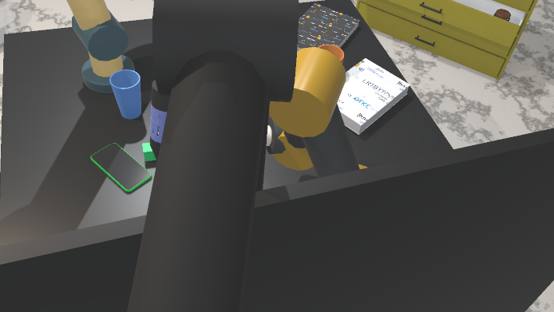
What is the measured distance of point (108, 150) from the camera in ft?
4.122

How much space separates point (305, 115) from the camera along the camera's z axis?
0.831 metres

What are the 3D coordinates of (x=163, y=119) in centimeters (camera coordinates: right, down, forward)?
(-21.4, -7.0, 101.9)

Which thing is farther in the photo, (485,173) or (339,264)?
(339,264)

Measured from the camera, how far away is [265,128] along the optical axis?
0.577 meters

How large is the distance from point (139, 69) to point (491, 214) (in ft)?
3.408

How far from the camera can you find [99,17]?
49.28 inches

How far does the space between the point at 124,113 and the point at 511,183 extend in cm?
94.2

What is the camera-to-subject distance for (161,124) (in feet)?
3.367

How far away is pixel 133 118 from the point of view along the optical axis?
4.390 ft

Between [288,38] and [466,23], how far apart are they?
2417 mm

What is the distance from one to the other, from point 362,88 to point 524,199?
72.9cm

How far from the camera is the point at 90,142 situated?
50.38 inches

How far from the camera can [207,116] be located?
41.8 centimetres

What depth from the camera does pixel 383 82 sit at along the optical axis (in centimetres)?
144.1

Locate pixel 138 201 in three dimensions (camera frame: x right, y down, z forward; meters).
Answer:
(-0.300, 0.098, 1.177)

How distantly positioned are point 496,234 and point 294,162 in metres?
0.463

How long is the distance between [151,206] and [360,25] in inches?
54.66

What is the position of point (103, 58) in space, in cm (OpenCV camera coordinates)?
(-42.0, -23.7, 131.4)
